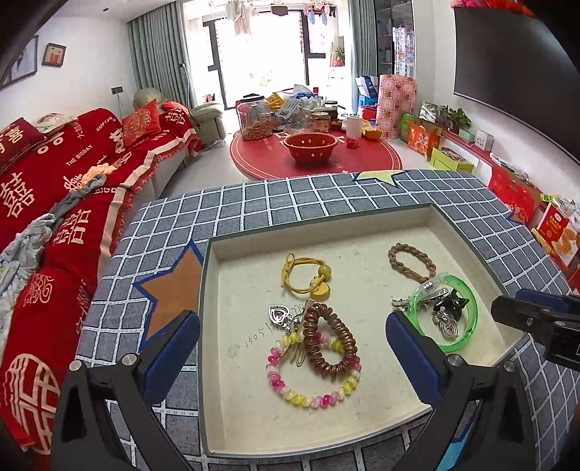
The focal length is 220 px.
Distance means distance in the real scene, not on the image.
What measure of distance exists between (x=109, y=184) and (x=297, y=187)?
1018mm

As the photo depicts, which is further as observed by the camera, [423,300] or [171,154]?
[171,154]

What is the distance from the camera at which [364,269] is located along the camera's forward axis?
0.230 meters

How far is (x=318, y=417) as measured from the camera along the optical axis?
0.131 metres

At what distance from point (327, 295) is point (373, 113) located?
106.24 inches

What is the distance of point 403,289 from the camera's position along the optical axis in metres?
0.207

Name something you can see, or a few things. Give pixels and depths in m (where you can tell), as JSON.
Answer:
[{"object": "pink-and-yellow bead bracelet", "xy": [308, 393]}, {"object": "tray", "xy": [363, 226], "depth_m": 0.260}]

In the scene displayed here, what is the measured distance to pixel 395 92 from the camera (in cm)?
180.3

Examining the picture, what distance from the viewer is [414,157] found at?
1.802m

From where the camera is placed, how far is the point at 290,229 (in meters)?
0.247

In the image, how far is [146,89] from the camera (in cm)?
164.5

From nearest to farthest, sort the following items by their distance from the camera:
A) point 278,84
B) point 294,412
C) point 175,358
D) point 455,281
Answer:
point 175,358 → point 294,412 → point 455,281 → point 278,84

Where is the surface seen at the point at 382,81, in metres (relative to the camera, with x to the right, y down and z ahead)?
(0.990, -1.839, 1.821)

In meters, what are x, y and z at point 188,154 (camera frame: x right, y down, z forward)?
(-1.022, -0.920, 1.885)

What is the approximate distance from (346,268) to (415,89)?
2622 mm

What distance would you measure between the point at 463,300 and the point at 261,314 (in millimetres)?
198

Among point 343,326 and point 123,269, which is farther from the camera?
point 123,269

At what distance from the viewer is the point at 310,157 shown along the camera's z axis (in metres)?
0.665
